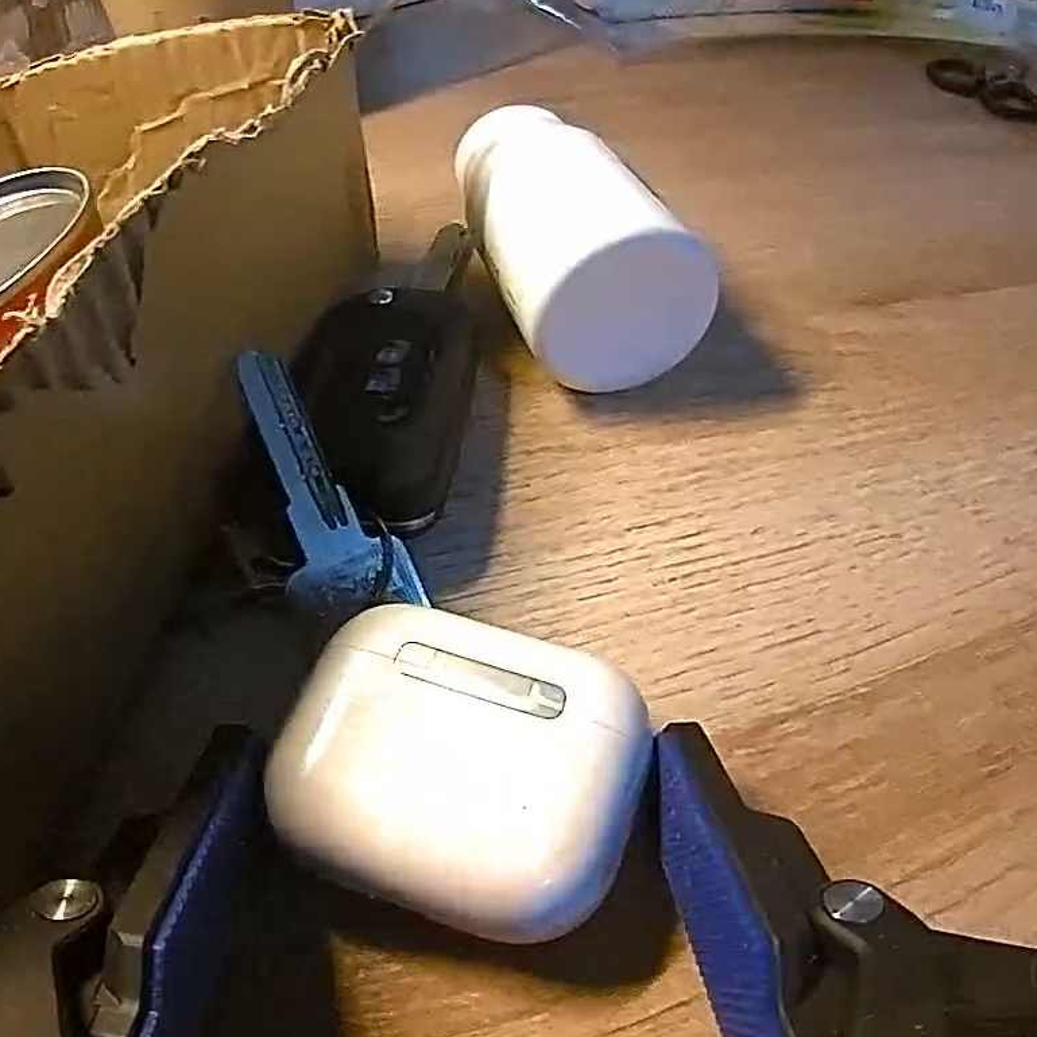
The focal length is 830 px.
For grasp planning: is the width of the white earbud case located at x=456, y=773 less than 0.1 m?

yes

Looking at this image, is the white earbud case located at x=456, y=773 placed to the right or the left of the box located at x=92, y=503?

right

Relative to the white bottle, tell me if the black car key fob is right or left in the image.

left

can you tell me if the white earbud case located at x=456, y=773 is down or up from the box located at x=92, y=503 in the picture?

down

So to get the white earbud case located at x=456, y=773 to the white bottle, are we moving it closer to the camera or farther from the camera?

farther

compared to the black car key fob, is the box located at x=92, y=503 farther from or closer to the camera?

closer

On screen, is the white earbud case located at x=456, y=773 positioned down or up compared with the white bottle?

down

